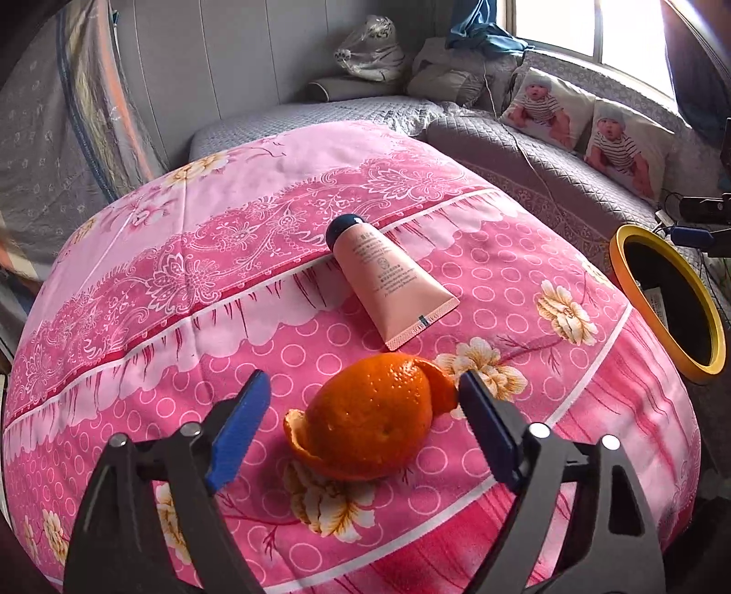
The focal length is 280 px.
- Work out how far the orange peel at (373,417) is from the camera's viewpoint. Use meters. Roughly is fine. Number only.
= 0.09
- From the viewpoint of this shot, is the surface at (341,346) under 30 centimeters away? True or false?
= True.
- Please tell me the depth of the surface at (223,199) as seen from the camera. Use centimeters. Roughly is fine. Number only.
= 28
